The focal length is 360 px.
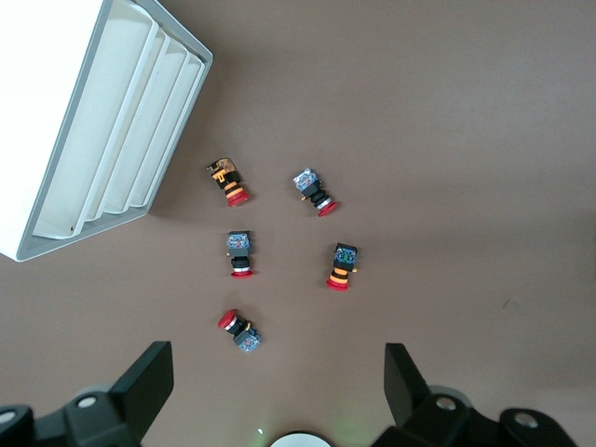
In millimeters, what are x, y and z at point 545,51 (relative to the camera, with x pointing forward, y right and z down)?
(548, 374, -269)

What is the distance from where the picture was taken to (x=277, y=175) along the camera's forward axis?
0.600 m

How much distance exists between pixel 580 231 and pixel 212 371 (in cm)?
69.7

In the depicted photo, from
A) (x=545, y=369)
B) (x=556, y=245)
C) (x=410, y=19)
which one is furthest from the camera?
(x=545, y=369)

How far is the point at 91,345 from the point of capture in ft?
2.226

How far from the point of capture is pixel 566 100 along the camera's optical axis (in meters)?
0.561

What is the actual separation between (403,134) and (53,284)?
2.207ft

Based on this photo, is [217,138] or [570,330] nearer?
[217,138]

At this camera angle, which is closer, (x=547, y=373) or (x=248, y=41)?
(x=248, y=41)

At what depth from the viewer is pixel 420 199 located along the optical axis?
1.972ft

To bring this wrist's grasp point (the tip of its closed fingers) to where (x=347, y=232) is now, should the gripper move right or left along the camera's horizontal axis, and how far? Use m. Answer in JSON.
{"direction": "right", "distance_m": 0.090}

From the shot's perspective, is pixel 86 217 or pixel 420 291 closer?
pixel 86 217

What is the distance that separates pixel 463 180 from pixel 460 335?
0.281 metres

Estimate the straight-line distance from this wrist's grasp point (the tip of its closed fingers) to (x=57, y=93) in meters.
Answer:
0.299

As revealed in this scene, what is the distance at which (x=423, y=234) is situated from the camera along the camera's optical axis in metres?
0.613

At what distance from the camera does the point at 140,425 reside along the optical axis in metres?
0.123

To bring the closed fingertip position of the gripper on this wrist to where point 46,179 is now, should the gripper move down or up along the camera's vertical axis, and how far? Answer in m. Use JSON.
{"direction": "up", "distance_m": 0.106}

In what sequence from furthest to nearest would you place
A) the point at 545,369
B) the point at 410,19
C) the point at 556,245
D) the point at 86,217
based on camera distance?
the point at 545,369, the point at 556,245, the point at 410,19, the point at 86,217

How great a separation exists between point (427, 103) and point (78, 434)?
0.597 m

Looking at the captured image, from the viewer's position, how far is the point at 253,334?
64.2 centimetres

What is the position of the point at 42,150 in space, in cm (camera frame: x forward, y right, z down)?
(31.5, -22.8, -6.8)

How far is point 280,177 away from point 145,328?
377 mm

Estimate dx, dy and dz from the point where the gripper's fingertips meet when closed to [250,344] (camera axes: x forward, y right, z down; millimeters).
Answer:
(479, -80, 146)

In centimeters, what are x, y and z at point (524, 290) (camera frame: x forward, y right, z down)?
(62.8, 39.3, 11.0)

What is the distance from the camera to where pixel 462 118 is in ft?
1.875

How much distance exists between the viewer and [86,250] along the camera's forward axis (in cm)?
63.9

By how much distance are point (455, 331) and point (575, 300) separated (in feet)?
0.700
